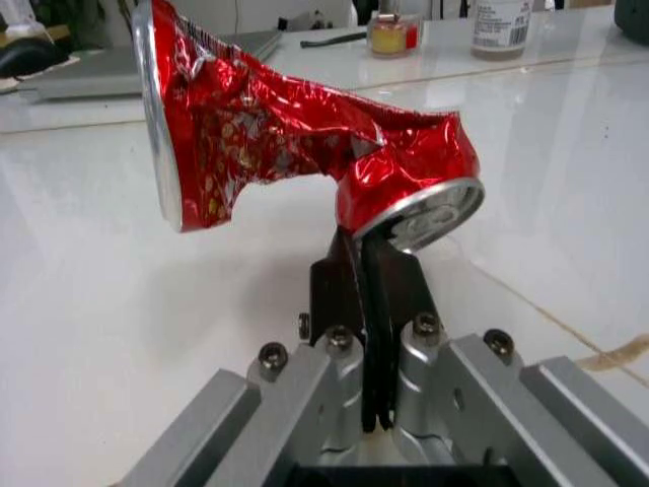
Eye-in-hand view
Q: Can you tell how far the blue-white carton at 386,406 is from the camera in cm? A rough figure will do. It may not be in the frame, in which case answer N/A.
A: N/A
Q: Is a crushed red can visible? Return a boolean.
A: true
Q: Of the spot at pixel 264,146 and the spot at pixel 246,228, which is a longer way from the camera?
A: spot at pixel 246,228
Q: Between the spot at pixel 586,337 and the spot at pixel 321,46, what's the distance in cm? A rough figure will do.
A: 44
